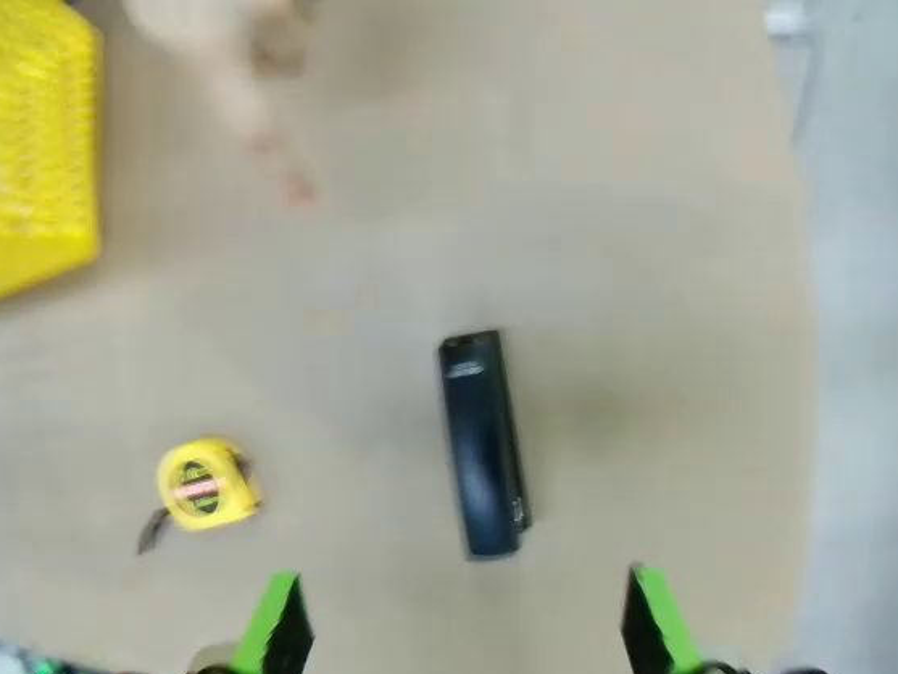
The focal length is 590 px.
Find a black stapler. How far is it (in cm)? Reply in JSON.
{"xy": [482, 444], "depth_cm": 29.2}
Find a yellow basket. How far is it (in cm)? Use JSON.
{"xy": [15, 145], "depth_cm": 24.3}
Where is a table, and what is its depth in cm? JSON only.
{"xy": [652, 242], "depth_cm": 30.1}
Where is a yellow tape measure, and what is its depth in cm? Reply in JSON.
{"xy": [202, 489], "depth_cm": 35.3}
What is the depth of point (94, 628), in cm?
43.4
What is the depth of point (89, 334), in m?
0.368
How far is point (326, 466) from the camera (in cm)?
35.8
